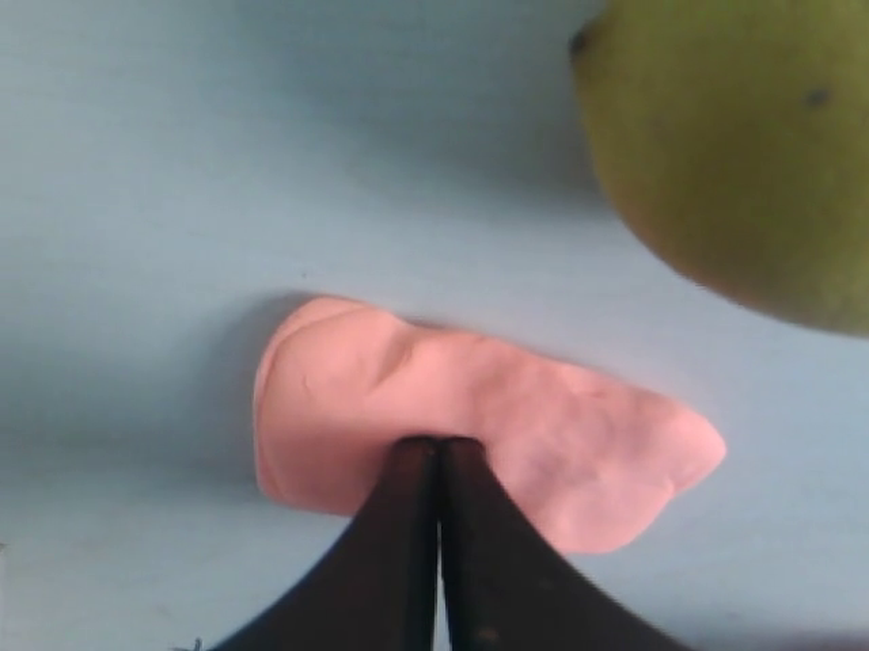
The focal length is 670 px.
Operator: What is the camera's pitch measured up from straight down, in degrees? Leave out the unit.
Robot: 22
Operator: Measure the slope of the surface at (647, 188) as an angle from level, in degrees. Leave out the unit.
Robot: 72
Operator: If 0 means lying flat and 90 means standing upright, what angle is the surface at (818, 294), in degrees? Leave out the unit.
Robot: 49
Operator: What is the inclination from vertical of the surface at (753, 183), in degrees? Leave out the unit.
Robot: 43
